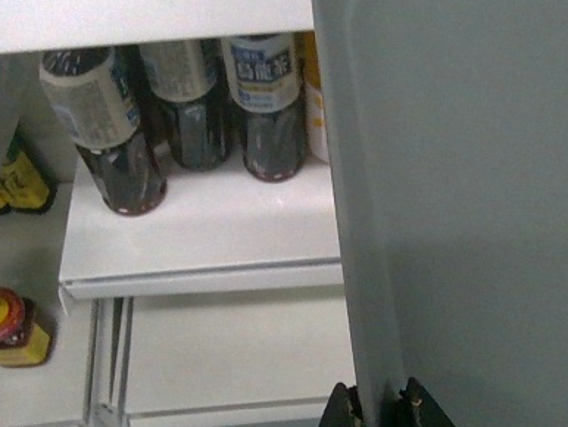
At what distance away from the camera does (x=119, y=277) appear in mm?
577

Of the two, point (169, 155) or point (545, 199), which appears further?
point (169, 155)

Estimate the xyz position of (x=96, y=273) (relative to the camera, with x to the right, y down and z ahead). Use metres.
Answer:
(-0.180, 0.058, 0.578)

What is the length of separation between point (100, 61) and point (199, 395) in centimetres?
45.4

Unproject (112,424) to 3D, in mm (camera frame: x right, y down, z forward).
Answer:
(-228, 281, 777)

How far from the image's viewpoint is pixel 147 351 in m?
0.801

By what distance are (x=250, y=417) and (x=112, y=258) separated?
30.8 cm

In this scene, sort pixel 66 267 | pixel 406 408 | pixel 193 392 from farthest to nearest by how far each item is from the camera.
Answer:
pixel 193 392 > pixel 66 267 > pixel 406 408

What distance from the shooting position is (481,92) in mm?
141

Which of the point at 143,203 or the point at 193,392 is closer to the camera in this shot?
the point at 143,203

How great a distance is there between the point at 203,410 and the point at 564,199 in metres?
0.700

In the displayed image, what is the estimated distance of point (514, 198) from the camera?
0.124 meters

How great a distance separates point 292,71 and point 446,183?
405 mm

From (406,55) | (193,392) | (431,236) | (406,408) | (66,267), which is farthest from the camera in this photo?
(193,392)

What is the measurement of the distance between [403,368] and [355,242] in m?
0.025

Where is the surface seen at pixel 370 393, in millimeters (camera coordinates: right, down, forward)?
(13, 27, 87)

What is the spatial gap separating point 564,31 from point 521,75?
19 millimetres

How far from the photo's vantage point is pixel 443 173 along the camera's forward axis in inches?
5.10

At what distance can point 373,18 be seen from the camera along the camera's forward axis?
0.509 feet

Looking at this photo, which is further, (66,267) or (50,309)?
(50,309)

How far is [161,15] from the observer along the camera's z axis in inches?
13.01

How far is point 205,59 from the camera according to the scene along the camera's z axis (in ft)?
1.748

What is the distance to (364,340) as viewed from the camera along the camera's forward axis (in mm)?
91
